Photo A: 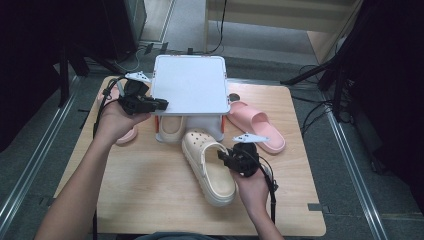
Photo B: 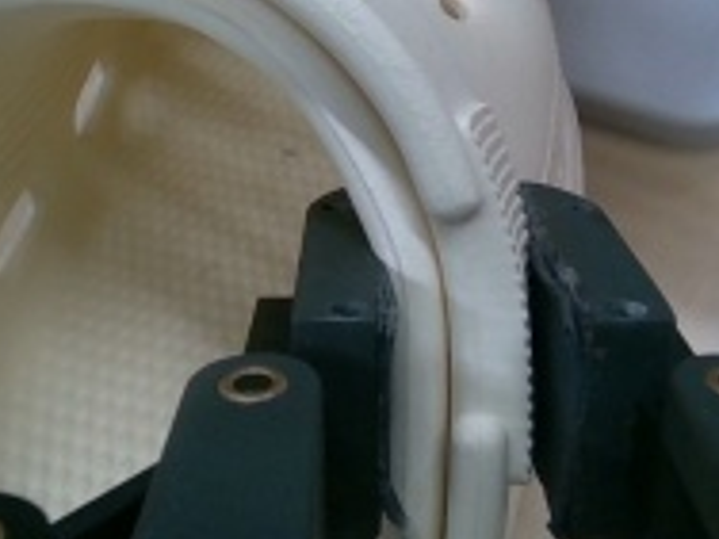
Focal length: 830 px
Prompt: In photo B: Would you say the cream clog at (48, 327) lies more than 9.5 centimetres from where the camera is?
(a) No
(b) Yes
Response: (b)

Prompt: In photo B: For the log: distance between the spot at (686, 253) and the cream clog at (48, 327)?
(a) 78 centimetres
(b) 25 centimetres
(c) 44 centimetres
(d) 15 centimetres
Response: (d)

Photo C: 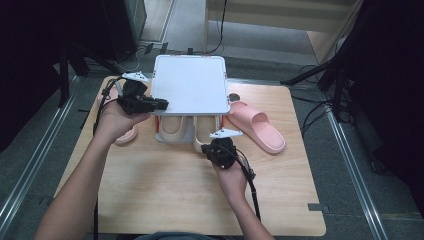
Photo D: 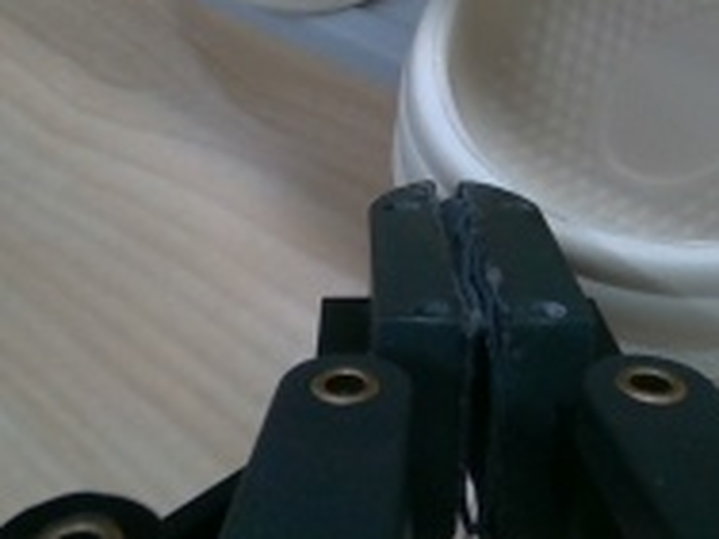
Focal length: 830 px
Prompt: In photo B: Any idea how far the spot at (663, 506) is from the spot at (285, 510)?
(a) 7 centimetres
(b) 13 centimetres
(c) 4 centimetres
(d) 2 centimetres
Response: (c)

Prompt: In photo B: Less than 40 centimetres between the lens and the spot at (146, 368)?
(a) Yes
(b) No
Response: (a)

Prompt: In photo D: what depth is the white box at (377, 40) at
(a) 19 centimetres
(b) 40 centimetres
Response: (a)

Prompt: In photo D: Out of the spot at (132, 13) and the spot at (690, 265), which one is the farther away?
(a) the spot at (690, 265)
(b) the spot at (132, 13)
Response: (b)

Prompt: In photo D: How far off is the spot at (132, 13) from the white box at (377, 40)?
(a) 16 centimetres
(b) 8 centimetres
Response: (b)

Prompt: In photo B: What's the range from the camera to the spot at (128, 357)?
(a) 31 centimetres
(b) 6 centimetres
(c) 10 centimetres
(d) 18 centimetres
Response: (d)

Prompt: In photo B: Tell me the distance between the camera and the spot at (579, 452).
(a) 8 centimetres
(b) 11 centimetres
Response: (a)

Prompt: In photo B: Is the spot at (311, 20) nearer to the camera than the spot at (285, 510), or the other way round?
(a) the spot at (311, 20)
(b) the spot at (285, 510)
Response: (b)

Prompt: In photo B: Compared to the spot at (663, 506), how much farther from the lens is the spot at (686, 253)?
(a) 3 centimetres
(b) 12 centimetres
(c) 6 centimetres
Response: (b)

